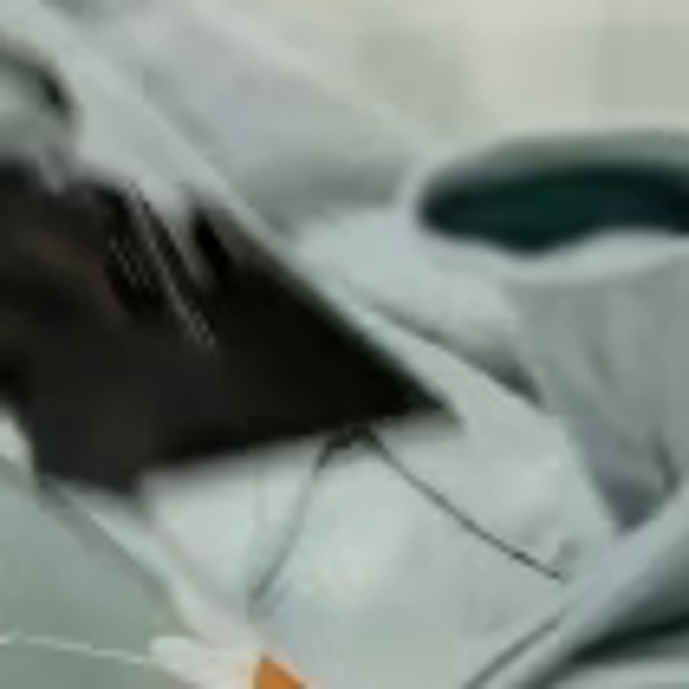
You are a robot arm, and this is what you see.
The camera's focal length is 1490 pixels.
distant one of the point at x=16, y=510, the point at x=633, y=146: The point at x=16, y=510
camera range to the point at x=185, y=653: 50.0 cm
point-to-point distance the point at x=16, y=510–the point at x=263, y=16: 19.4 cm
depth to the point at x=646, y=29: 45.0 cm
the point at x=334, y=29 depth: 49.7 cm
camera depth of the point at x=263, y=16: 50.8 cm
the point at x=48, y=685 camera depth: 52.5 cm
